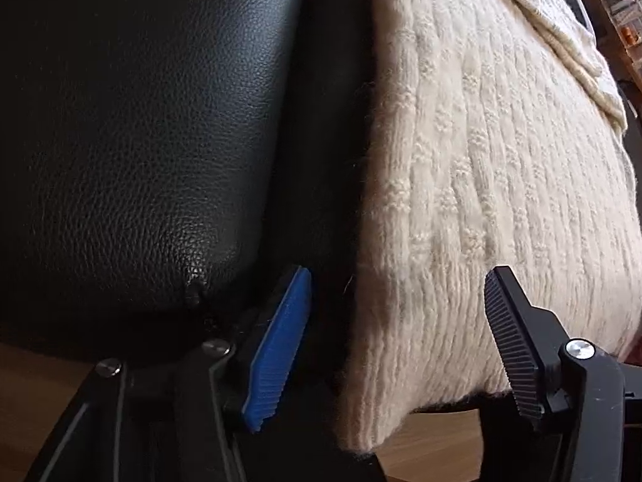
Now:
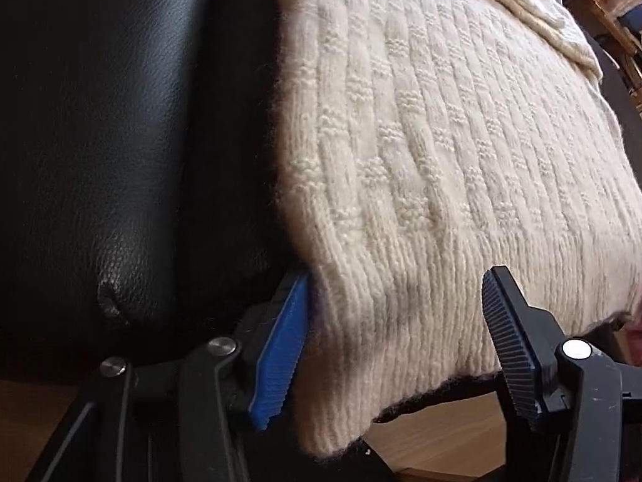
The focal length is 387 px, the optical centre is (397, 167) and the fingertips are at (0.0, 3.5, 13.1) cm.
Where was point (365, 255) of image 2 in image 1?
[427, 276]
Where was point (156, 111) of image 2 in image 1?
[251, 108]
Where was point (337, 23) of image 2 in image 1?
[434, 54]
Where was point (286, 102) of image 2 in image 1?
[390, 123]
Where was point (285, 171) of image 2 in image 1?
[382, 188]
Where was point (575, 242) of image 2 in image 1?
[588, 286]
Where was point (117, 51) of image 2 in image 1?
[214, 39]
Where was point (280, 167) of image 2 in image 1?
[378, 182]
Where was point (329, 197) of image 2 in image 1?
[410, 220]
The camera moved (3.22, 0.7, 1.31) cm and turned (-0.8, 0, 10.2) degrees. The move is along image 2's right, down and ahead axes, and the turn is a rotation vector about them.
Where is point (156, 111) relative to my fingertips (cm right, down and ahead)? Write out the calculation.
Match in image 1: (251, 108)
Lens distortion: too large to triangulate
Estimated depth ≈ 12.3 cm
Right of the camera ≈ -9.0 cm
Down from the camera ≈ -2.1 cm
From the fingertips = (right, down, depth) - fingertips = (-9.0, -2.1, 12.3) - (0.0, 3.5, 13.1) = (-9.0, -5.6, -0.8) cm
Between the fingers? no
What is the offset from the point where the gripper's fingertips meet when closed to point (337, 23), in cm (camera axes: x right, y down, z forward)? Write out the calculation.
Match in image 1: (434, 54)
Lens distortion: small
Without the rotation = (434, 54) rotated by (0.8, 0, -10.2) degrees = (413, 43)
Disparity in x = 413 - 337 = 76 px
Pixels from centre = 413 - 397 = 16 px
Depth = (focal length × move right - pixels from centre × move ahead) / disparity = (387 × 3.22 - 16 × 1.31) / 76 = (1246.14 - 20.96) / 76 = 1225.18 / 76 = 16.1 cm
Right of the camera ≈ -2.7 cm
Down from the camera ≈ -6.4 cm
From the fingertips = (right, down, depth) - fingertips = (-2.7, -6.4, 16.1) - (0.0, 3.5, 13.1) = (-2.7, -9.9, 3.0) cm
Between the fingers? no
